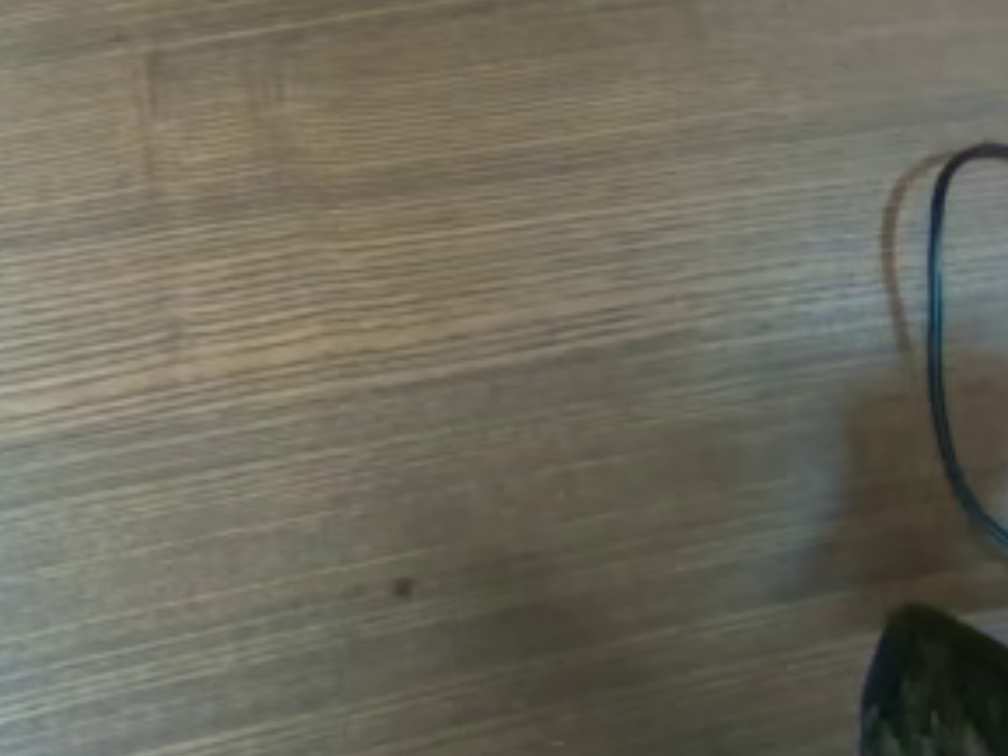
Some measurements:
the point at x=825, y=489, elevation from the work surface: 0.0 cm
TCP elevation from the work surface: 21.0 cm
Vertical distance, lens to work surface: 30.9 cm
